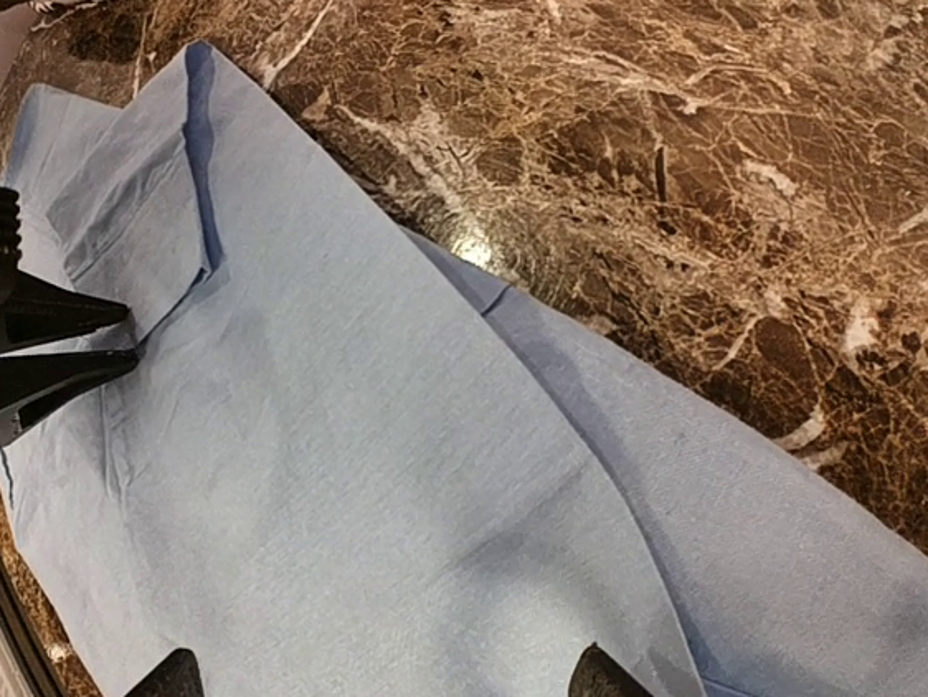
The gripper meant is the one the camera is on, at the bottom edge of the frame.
What lateral offset do the fingertips have to make up to be aligned with the cloth at (372, 483)?
0.4 cm left
Compute the distance along the gripper's forward axis from the finger tips to the cloth at (372, 483).
6.8 cm
